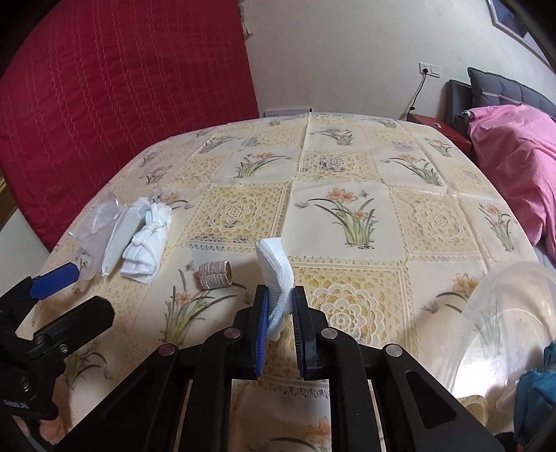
**Report the depth value at the spot at pixel [186, 204].**
23.9 centimeters

**Find the distance between the spot at pixel [161, 125] and the camera.**
71.6 centimeters

**depth of the spot at pixel [336, 150]**
28.0 centimeters

**What's the depth to the spot at pixel [320, 364]?**
6.7 centimeters

**Which of the spot at pixel [171, 329] and the spot at pixel [360, 348] is at the greater distance from the camera?**
the spot at pixel [171, 329]

**Measure how far the spot at pixel [186, 204] and the spot at pixel [336, 150] are from each other.**
21.3 centimeters

